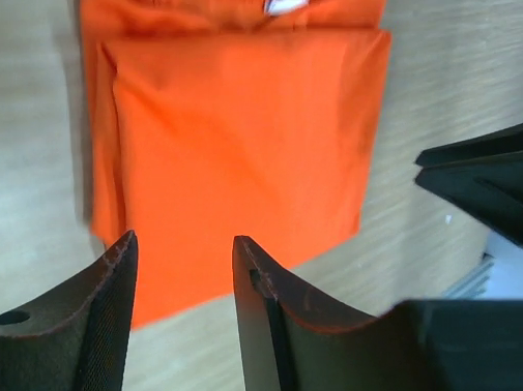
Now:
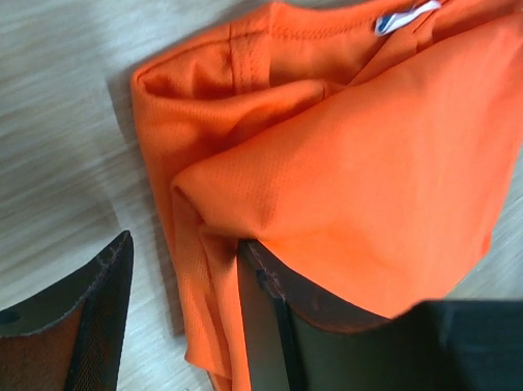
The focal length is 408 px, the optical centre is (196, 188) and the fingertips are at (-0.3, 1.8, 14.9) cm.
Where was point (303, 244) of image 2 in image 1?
[189, 124]
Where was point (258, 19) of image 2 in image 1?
out of view
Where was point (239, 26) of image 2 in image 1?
out of view
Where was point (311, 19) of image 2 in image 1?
out of view
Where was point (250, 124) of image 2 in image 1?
[162, 31]
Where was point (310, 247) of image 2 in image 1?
[194, 129]
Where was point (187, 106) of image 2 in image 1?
out of view
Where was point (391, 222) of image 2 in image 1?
[262, 143]
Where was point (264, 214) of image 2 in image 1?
[161, 83]
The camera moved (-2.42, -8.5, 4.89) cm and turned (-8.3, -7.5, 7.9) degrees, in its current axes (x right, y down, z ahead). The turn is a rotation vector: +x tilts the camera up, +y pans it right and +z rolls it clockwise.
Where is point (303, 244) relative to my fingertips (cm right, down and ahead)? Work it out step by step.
Same point in image 1: (189, 124)
Lens distortion: small
Without the rotation = (189, 124) rotated by (8.3, 7.5, -7.9) degrees = (230, 59)
Shift in y = 59 - 244 = -185 px
Pixels from centre = 59 - 188 = -129 px
Depth = (focal length · move down - pixels from centre · move ahead) / shift = (408 · (-8.5) - (-129) · 4.89) / (-185) = (-3468 - (-630.81)) / (-185) = -2837.19 / (-185) = 15.3 cm
Right of the camera = (x - centre x) · depth / focal length = (303 - 196) · 15.3 / 408 = 4.0 cm
Down from the camera = (y - centre y) · depth / focal length = (244 - 188) · 15.3 / 408 = 2.1 cm
From the fingertips = (right, down, depth) - fingertips = (4.0, 2.1, 15.3) - (-0.3, 1.8, 14.9) = (4.3, 0.3, 0.4) cm
Between the fingers? maybe
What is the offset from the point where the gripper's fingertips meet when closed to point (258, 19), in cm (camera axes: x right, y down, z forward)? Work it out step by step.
Same point in image 1: out of view, so can't triangulate
Depth by eye ≈ 14.0 cm
Right of the camera = (x - centre x) · depth / focal length = (258 - 196) · 14.0 / 408 = 2.1 cm
Down from the camera = (y - centre y) · depth / focal length = (19 - 188) · 14.0 / 408 = -5.8 cm
From the fingertips = (right, down, depth) - fingertips = (2.1, -5.8, 14.0) - (-0.3, 1.8, 14.9) = (2.4, -7.6, -0.9) cm
Between the fingers? no
